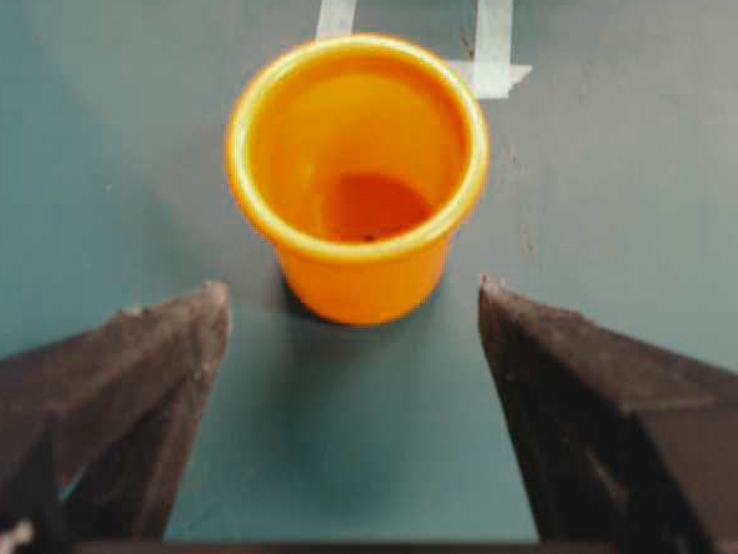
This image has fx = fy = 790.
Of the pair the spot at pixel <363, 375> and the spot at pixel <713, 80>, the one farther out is the spot at pixel <713, 80>.
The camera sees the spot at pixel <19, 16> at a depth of 24.6 centimeters.
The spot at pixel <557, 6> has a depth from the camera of 23.3 centimeters.
